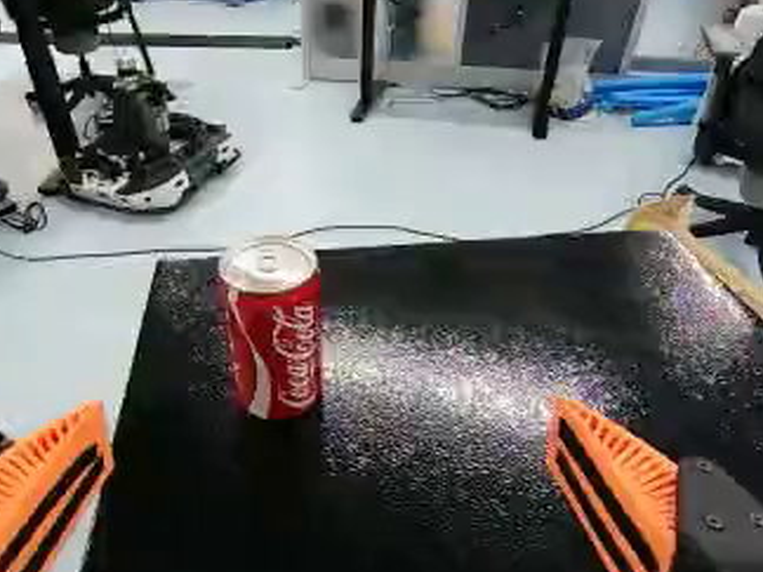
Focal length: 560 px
Q: the red drink can, width
Give it in meters.
A: approximately 0.054 metres
